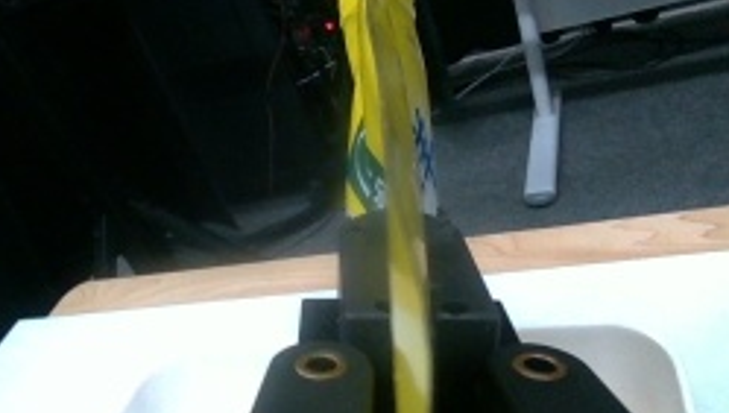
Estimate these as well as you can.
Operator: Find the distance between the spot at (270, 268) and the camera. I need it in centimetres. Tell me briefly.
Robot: The camera is separated from the spot at (270, 268) by 52.8 cm.
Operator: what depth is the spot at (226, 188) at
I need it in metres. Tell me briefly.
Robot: The range from the camera to the spot at (226, 188) is 1.710 m.
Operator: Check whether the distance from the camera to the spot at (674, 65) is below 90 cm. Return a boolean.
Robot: False
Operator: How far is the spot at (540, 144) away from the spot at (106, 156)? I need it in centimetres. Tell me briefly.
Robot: The real-world distance between the spot at (540, 144) and the spot at (106, 156) is approximately 113.2 cm.
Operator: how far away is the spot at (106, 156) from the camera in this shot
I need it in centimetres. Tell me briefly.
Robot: The z-distance from the camera to the spot at (106, 156) is 151.0 cm.
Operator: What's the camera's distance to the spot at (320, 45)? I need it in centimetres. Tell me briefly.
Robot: The distance from the camera to the spot at (320, 45) is 189.7 cm.
